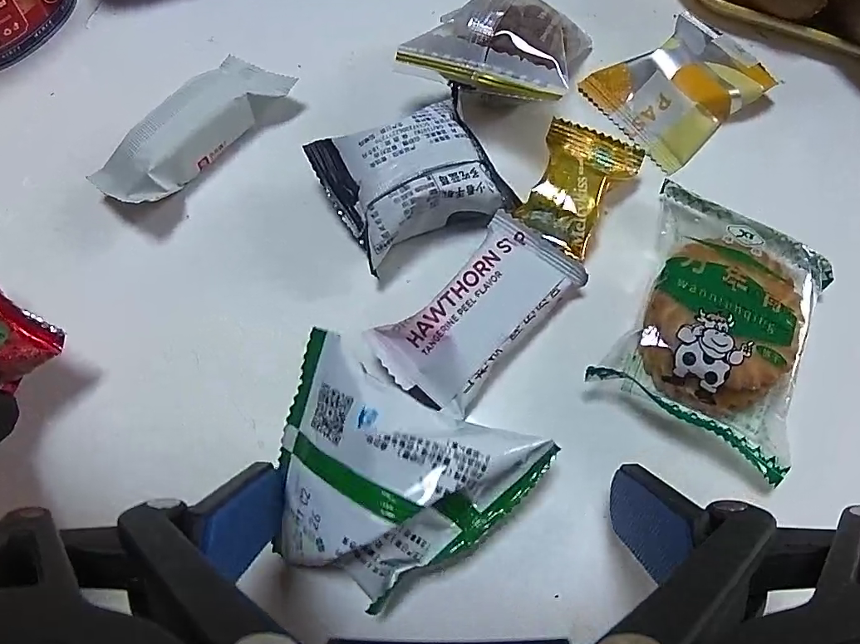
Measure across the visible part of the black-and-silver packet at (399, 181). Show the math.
Actual size ≈ 5.1 cm
Endpoints: (339, 214), (476, 140)
Size in the image = √((476 − 339)² + (214 − 140)²) = 156 px
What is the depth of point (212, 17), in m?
0.26
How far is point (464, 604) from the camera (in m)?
0.16
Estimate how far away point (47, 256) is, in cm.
20.7
